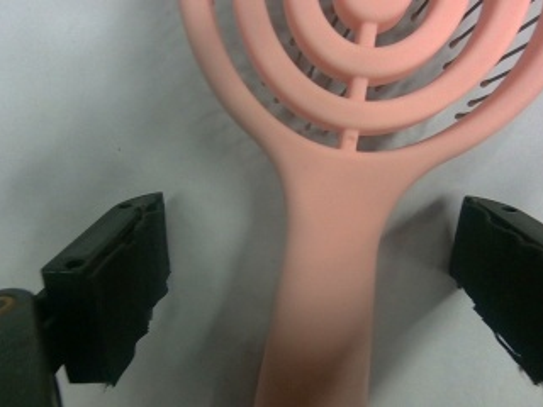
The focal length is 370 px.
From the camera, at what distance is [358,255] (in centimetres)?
7.7

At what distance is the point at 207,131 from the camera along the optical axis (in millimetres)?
99

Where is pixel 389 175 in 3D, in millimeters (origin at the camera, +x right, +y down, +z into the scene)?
(24, -6, 74)

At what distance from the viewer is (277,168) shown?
0.249ft

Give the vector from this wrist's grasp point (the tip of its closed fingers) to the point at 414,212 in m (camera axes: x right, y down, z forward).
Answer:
(0.028, -0.005, -0.014)

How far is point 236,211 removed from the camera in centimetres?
10.1

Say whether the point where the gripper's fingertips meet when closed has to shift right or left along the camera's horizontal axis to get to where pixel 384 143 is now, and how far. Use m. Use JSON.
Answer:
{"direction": "right", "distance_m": 0.019}

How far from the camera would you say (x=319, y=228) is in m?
0.076

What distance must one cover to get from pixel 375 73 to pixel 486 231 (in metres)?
0.040

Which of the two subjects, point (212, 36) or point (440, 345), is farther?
point (440, 345)

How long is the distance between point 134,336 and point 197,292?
0.030m

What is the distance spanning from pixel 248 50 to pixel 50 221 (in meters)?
0.074

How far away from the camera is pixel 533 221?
7.4cm

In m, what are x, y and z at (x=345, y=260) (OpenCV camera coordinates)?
(0.015, 0.012, 0.076)

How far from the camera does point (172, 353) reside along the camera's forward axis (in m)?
0.104

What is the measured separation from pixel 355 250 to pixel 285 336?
0.023 metres

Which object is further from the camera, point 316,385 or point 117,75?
point 117,75

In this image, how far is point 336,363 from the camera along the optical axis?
0.250 feet

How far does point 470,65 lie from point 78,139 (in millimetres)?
95

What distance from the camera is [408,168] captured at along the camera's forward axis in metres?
0.074

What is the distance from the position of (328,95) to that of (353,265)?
0.035 m

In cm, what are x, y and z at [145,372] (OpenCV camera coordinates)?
(-3.6, 4.8, 10.4)

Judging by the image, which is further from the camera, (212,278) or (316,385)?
(212,278)

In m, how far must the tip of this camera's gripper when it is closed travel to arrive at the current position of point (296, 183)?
0.040

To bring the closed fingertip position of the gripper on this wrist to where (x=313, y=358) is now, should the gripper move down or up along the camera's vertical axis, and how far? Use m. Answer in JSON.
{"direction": "down", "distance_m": 0.025}
